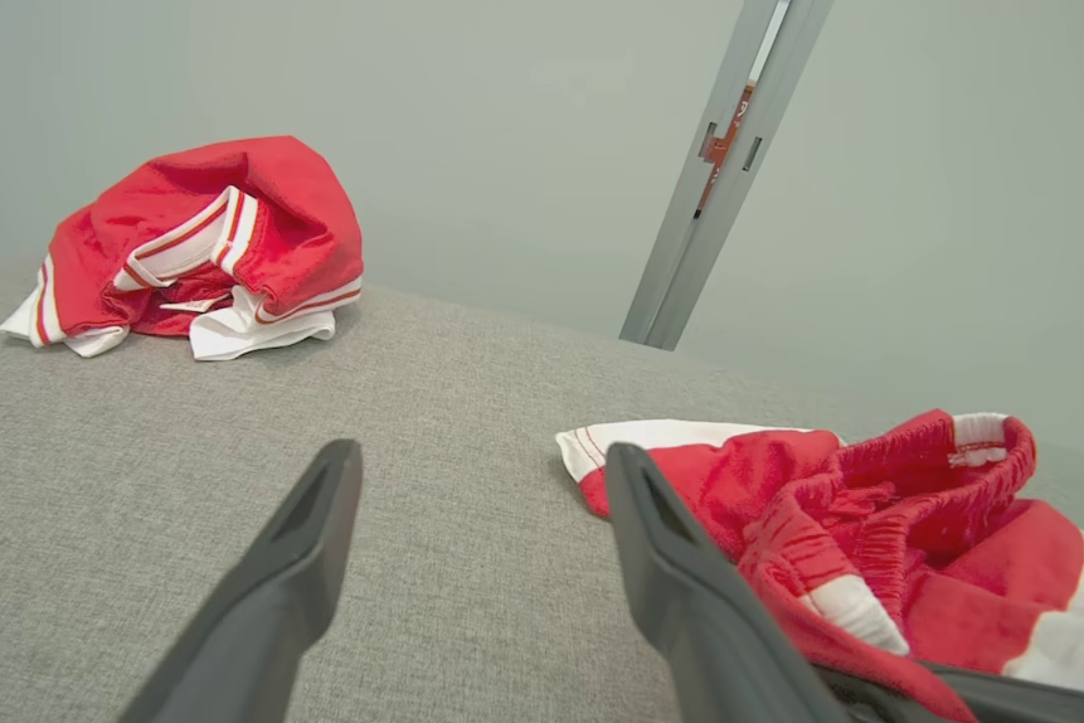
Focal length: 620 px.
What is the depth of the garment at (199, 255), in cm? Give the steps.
True size ≈ 17.9 cm
Edge pixels: (33, 290), (356, 223)
Apparent size = sqrt((356 - 33)^2 + (290 - 223)^2) = 330 px
Distance from the camera = focal length * true size / apparent size = 620 * 17.9 / 330 = 33.6 cm
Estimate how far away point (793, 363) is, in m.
0.772
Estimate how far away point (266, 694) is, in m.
0.067
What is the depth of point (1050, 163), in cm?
62.0
